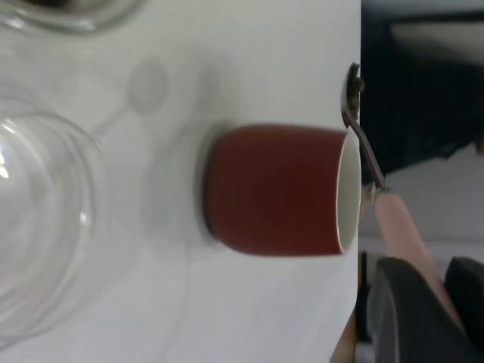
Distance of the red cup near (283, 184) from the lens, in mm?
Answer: 264
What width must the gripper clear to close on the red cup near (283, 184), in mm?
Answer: 109
